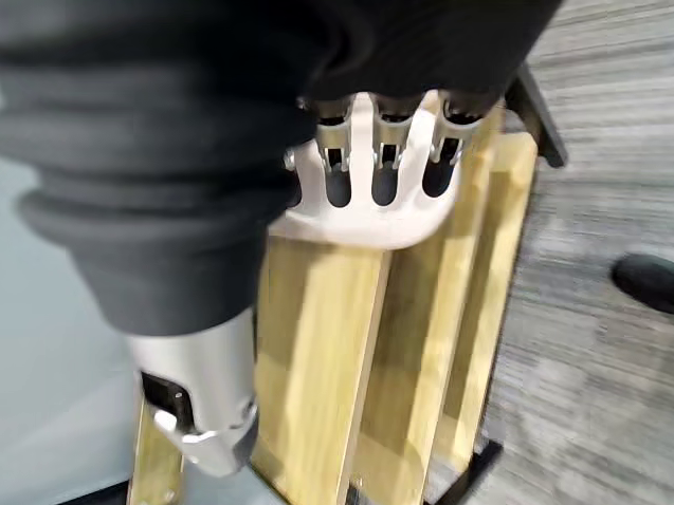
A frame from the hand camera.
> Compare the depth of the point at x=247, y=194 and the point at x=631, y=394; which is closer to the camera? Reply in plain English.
The point at x=247, y=194 is closer.
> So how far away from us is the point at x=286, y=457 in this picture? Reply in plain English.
It's roughly 30.9 cm from the lens.
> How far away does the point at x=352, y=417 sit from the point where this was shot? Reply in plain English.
Looks like 26.8 cm.
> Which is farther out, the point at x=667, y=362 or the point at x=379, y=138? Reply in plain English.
The point at x=667, y=362 is farther.
